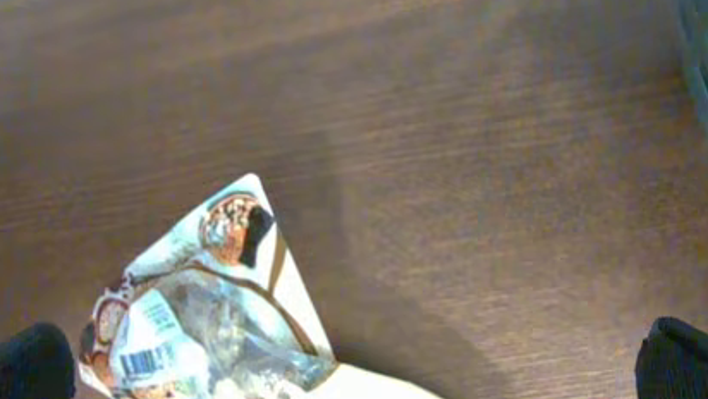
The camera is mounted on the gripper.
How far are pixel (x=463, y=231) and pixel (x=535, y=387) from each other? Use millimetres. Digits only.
80
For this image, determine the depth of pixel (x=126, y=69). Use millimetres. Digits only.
384
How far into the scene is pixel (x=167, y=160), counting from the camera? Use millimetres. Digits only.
349
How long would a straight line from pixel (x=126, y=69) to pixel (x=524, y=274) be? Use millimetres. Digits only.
294
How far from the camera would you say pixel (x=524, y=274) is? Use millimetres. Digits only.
272
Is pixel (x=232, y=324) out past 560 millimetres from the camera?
Nope
